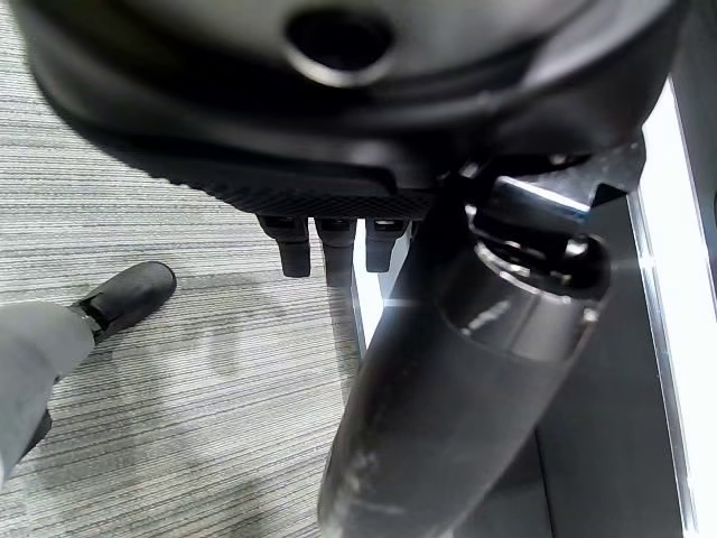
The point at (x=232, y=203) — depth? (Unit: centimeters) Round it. around 9 centimeters
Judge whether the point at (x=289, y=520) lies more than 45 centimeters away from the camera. yes
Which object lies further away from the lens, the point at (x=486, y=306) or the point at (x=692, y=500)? the point at (x=692, y=500)
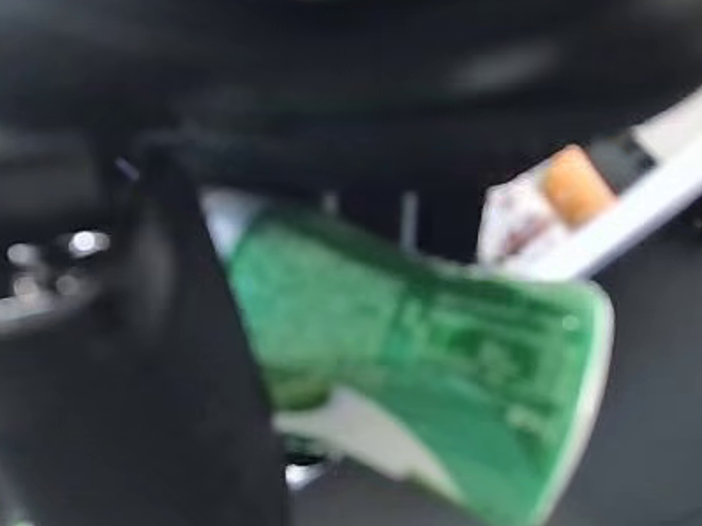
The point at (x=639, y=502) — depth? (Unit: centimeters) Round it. around 51 centimeters
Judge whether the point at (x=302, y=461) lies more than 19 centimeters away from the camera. no
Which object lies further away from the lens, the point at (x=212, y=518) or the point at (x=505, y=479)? the point at (x=505, y=479)
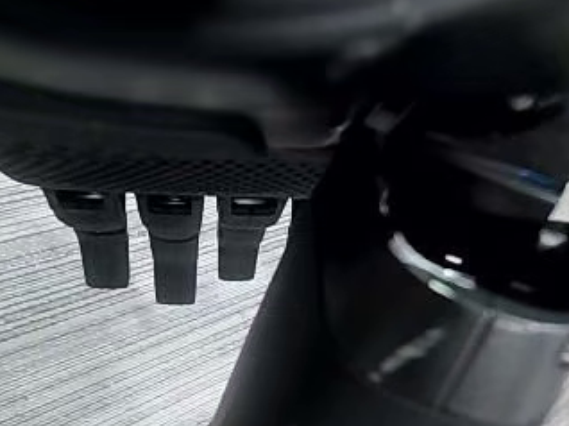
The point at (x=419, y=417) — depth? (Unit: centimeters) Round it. around 6 centimeters
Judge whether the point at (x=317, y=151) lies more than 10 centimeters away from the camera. no
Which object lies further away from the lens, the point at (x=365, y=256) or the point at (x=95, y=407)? the point at (x=95, y=407)
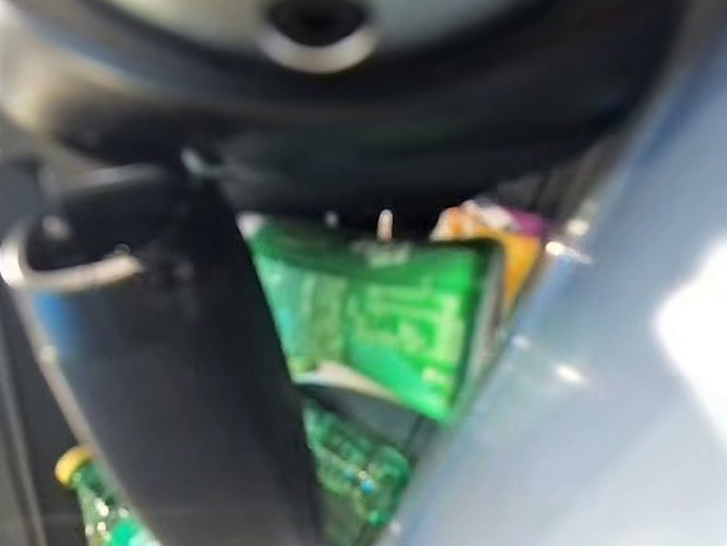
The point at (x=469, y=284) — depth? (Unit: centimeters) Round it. around 7 centimeters
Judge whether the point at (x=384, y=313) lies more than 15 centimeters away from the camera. no
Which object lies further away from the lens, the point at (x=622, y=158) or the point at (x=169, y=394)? the point at (x=622, y=158)
